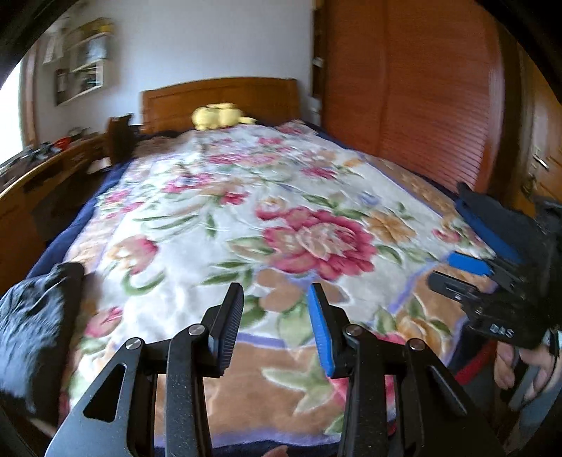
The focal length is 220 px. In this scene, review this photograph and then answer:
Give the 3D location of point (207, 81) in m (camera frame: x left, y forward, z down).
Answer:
(0.573, 1.430, -1.319)

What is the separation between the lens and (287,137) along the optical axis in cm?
138.5

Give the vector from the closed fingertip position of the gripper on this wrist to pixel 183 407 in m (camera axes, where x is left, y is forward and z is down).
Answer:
(0.027, -0.086, 0.015)

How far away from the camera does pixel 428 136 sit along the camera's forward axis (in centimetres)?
82.7

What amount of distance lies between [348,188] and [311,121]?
1.441 metres

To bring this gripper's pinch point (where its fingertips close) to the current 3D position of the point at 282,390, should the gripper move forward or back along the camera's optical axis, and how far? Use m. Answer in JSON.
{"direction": "forward", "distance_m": 0.106}

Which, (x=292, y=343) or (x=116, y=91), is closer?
(x=292, y=343)

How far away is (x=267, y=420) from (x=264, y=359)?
0.095m

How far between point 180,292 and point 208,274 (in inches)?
2.75

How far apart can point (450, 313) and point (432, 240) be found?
0.918 ft

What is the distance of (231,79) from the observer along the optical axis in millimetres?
1490

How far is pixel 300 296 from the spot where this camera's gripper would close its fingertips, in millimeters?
264

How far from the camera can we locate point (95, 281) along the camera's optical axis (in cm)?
37.7

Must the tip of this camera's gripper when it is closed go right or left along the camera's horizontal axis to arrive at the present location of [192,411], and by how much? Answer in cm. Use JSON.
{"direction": "left", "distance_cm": 2.3}

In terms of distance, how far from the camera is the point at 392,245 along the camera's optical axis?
497 mm

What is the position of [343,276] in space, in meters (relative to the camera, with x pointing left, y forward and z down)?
(-0.137, 0.416, 0.079)

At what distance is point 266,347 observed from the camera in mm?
294

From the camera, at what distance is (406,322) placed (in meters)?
0.309

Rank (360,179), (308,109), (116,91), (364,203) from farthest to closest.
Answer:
(308,109) > (116,91) > (360,179) > (364,203)

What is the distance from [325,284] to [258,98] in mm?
1863

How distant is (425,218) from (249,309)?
2.059 feet

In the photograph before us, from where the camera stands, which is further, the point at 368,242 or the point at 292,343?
the point at 368,242

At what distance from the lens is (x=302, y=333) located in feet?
1.032

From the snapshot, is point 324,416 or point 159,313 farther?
point 159,313

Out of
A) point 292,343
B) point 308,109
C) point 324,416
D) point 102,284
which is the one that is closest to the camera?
point 324,416

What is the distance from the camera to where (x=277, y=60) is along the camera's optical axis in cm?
150.5

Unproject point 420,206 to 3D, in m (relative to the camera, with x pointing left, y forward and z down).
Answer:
(-0.523, 0.649, -0.110)
